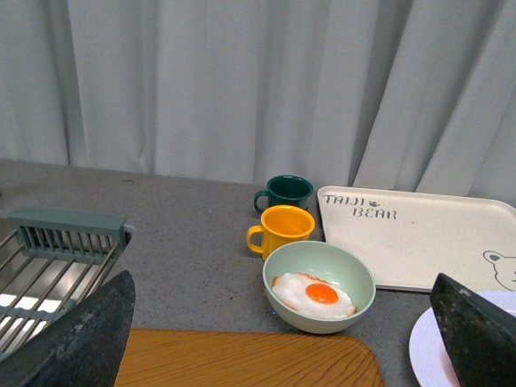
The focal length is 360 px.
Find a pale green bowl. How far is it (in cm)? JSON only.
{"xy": [323, 260], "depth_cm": 47.9}
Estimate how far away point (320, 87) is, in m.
0.601
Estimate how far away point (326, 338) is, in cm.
40.2
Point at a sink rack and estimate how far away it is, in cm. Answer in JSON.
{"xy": [58, 254], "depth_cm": 61.2}
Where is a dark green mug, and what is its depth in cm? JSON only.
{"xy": [284, 189], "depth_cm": 60.6}
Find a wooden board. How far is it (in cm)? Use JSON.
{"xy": [179, 378], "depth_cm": 35.2}
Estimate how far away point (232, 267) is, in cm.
51.5
